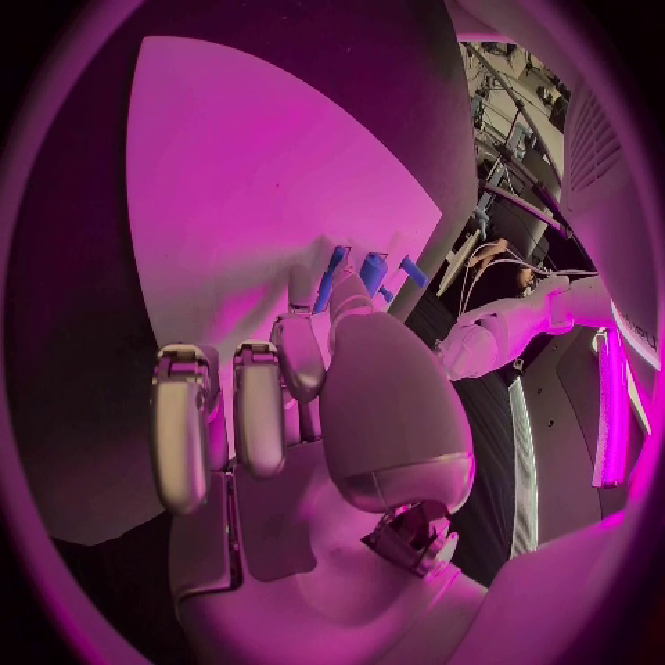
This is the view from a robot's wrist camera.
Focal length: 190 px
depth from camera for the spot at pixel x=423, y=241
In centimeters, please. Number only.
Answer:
28.8
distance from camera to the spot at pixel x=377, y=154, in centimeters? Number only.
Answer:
11.1
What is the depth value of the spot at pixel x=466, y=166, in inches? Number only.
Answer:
9.4
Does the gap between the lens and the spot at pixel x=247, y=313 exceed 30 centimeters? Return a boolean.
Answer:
false
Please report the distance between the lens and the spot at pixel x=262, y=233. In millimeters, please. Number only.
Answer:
93
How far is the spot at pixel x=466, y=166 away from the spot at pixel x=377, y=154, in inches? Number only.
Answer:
11.5
